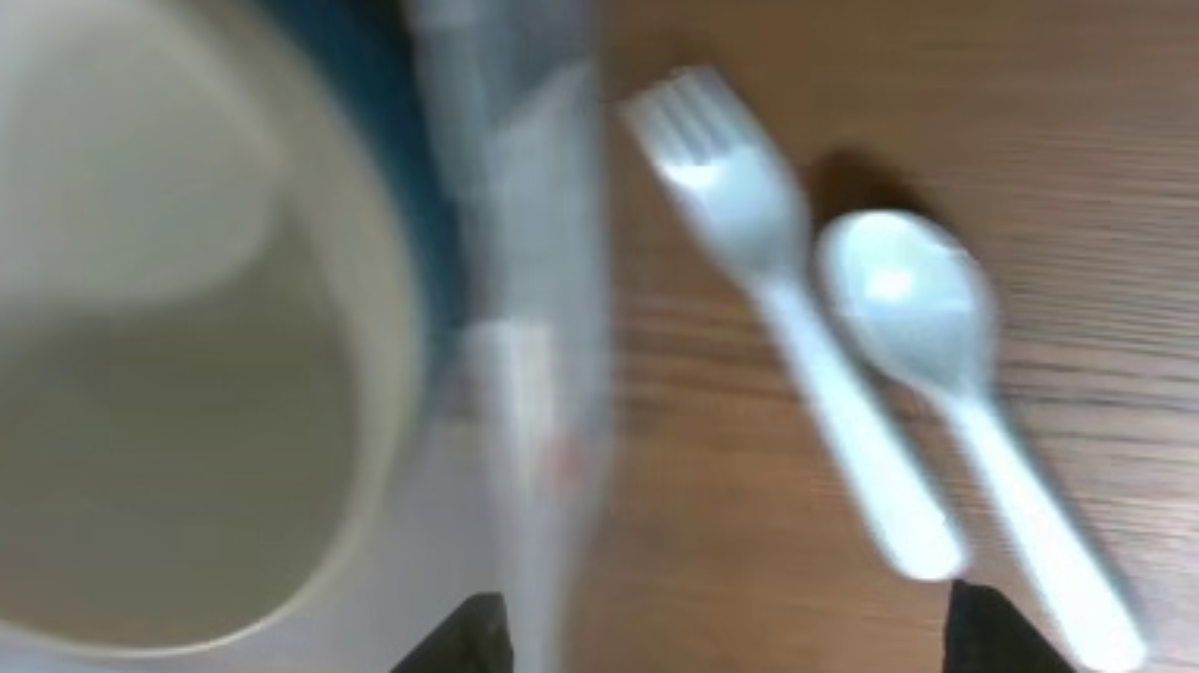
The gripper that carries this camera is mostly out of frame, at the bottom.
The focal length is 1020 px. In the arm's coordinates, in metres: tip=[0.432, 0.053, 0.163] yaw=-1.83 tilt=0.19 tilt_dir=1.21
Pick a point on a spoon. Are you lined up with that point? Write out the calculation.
Spoon: pixel (903, 277)
Where the gripper would land: (835, 145)
Error right in the image ~ 0.019 m
Error up in the image ~ -0.029 m
Image right, in the arm's axes = (cos(yaw), sin(yaw)) = (cos(-1.83), sin(-1.83)) = (-0.256, -0.967)
Image up, in the arm's axes = (-sin(yaw), cos(yaw)) = (0.967, -0.256)
Move = error right * image right + error up * image up = 0.019 * (-0.256, -0.967) + (-0.029) * (0.967, -0.256) = (-0.033, -0.011) m
Target = tip + move = (0.432, 0.053) + (-0.033, -0.011) = (0.399, 0.042) m
Length of the move = sqrt((-0.033)**2 + (-0.011)**2) = 0.035 m
Lined up (within 0.02 m)? 0.035 >= 0.02, so no
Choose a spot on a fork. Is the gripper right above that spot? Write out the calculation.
Fork: pixel (721, 167)
Where the gripper would land: (835, 145)
Error right in the image ~ -0.027 m
Error up in the image ~ -0.006 m
Image right, in the arm's axes = (cos(yaw), sin(yaw)) = (cos(-1.83), sin(-1.83)) = (-0.256, -0.967)
Image up, in the arm's axes = (-sin(yaw), cos(yaw)) = (0.967, -0.256)
Move = error right * image right + error up * image up = -0.027 * (-0.256, -0.967) + (-0.006) * (0.967, -0.256) = (0.001, 0.028) m
Target = tip + move = (0.432, 0.053) + (0.001, 0.028) = (0.433, 0.081) m
Length of the move = sqrt(0.001**2 + 0.028**2) = 0.028 m
Lined up (within 0.02 m)? 0.028 >= 0.02, so no
